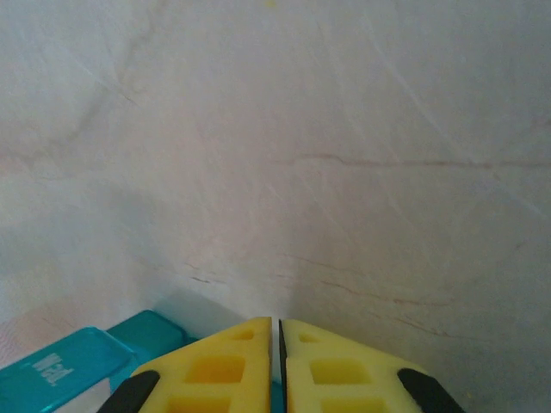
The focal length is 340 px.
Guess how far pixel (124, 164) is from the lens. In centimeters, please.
approx. 12.8 centimeters

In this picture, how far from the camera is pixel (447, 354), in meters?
approx. 0.072 meters

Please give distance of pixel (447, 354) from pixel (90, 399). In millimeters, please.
approx. 245 millimeters

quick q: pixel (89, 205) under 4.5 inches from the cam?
no

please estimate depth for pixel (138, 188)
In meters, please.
approx. 0.126 meters

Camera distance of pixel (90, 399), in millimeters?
approx. 228 millimeters

